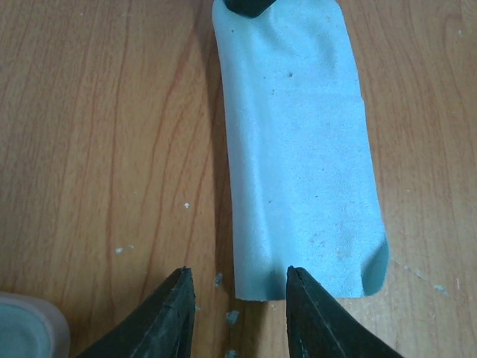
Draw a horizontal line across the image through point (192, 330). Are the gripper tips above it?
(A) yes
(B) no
(A) yes
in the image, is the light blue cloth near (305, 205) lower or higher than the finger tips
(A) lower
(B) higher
(B) higher
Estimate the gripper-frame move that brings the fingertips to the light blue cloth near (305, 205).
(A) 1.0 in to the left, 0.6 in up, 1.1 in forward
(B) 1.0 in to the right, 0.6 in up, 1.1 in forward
(B) 1.0 in to the right, 0.6 in up, 1.1 in forward
